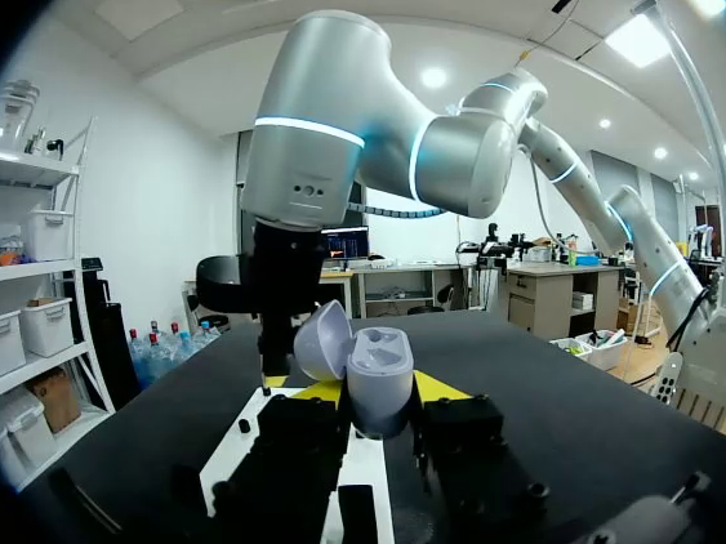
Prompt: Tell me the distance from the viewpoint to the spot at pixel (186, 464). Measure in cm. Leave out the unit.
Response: 16.2

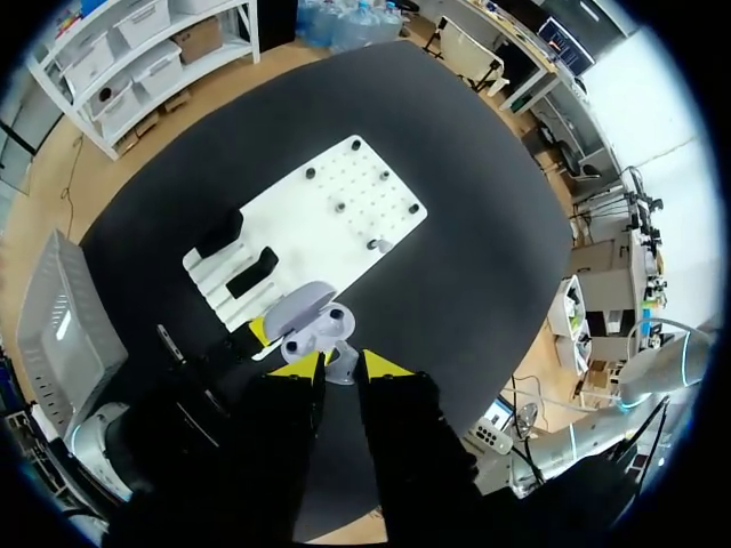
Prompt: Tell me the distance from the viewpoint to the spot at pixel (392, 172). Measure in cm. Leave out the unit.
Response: 31.7

